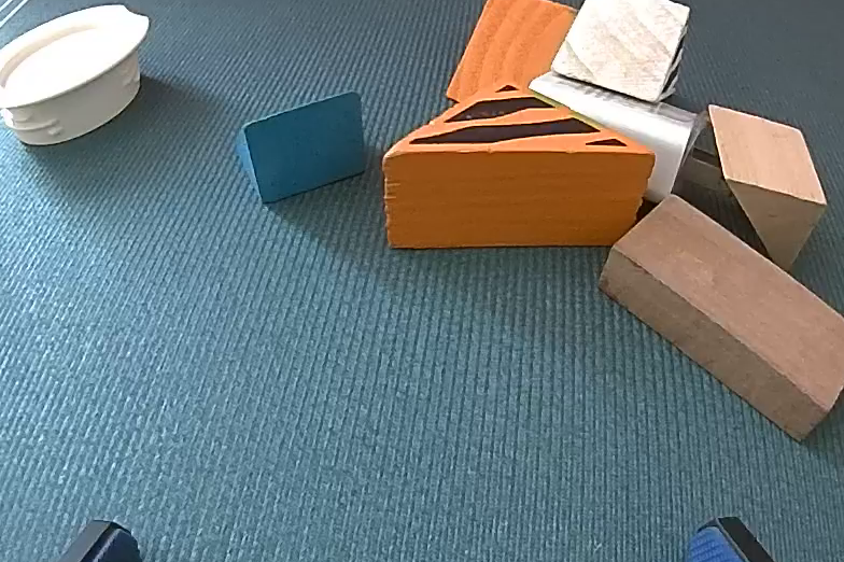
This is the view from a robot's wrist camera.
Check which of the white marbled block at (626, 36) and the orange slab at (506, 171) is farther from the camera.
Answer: white marbled block
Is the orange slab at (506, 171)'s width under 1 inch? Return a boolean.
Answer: false
